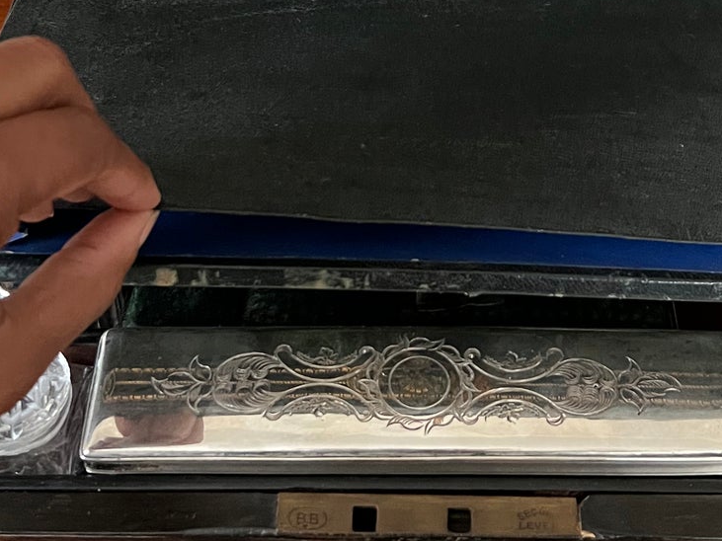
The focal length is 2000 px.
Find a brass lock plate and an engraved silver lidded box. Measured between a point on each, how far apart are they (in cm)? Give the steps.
Brass lock plate: pixel (423, 516), depth ≈ 53.3 cm
Engraved silver lidded box: pixel (425, 401), depth ≈ 55.2 cm
Difference in the image plane ≈ 2.7 cm
Depth difference = 55.2 - 53.3 = 1.9 cm
Total distance = sqrt(difference in the image plane^2 + depth difference^2) = sqrt(2.7^2 + 1.9^2) = 3.3 cm
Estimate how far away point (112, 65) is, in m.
0.591
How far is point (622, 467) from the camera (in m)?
0.545
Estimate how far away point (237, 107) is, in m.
0.579
